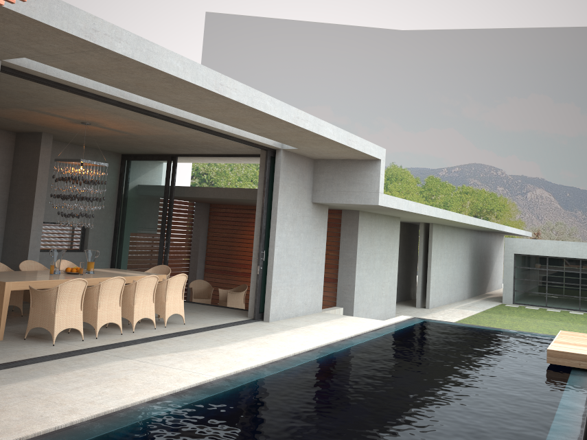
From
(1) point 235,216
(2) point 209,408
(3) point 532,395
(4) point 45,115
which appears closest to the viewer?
(2) point 209,408

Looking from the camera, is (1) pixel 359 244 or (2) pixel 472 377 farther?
(1) pixel 359 244

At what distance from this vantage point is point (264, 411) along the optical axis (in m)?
5.95

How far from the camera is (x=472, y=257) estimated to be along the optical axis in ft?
90.6

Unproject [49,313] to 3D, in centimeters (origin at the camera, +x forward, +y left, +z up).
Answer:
(813, 320, -121)

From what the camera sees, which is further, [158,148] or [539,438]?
[158,148]

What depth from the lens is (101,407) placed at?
5.71m

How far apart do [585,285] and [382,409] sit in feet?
69.9

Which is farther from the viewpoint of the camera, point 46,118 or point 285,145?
point 285,145

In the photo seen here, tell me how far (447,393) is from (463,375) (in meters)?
1.14

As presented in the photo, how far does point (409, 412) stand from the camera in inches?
245

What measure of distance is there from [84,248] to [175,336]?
17.8 ft

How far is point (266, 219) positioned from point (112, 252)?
15.5ft

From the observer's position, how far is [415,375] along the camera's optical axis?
26.0 feet

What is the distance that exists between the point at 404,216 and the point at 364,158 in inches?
216

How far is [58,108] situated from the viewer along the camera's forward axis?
8.83 metres

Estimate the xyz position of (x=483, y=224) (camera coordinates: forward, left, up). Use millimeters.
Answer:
(21859, -6843, -162)

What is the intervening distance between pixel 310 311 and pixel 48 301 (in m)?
6.14

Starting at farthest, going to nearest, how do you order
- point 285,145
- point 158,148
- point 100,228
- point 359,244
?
point 359,244 > point 100,228 > point 158,148 > point 285,145

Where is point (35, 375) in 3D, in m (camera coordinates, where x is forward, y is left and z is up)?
(6.63, 2.74, -1.64)

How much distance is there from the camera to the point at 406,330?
11.7 m

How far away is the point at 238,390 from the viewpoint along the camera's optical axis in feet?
21.9

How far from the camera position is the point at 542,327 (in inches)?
738
